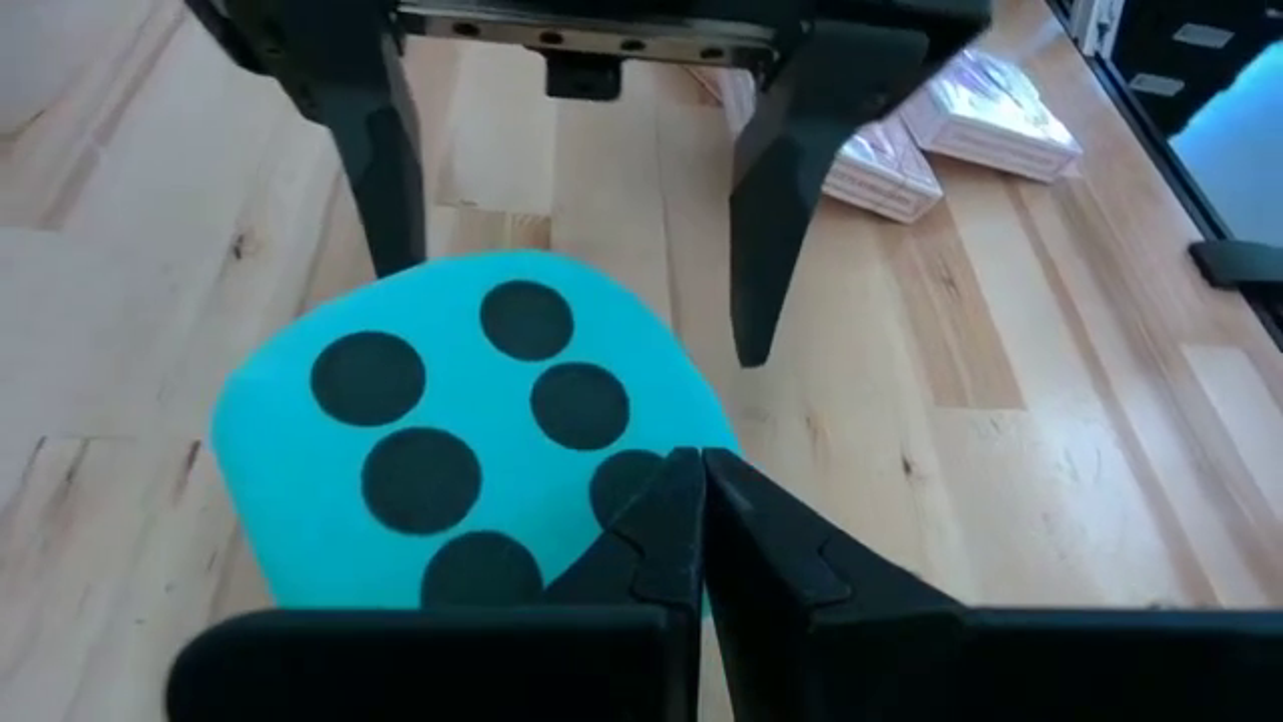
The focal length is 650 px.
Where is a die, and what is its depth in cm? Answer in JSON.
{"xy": [456, 418], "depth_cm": 10.6}
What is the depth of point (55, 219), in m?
0.204
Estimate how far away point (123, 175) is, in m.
0.218
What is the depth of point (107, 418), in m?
0.176
